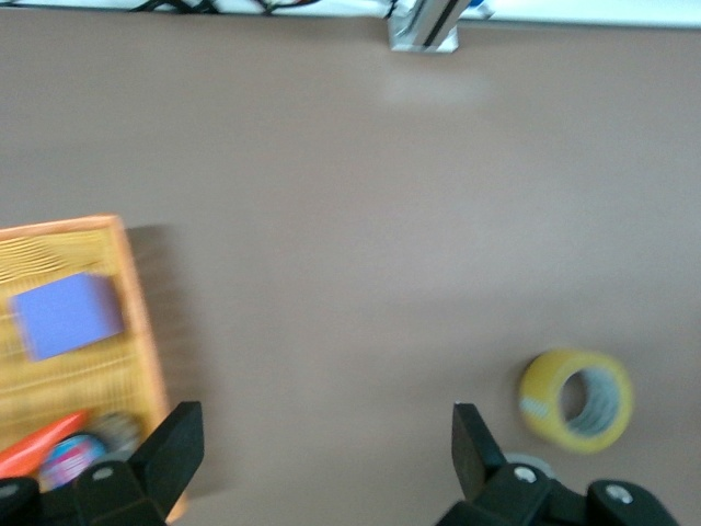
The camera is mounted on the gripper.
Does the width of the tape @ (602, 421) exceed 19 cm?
No

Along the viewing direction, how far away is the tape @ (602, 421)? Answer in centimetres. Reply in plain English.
Looking through the camera, the tape @ (602, 421) is about 48.6 cm away.

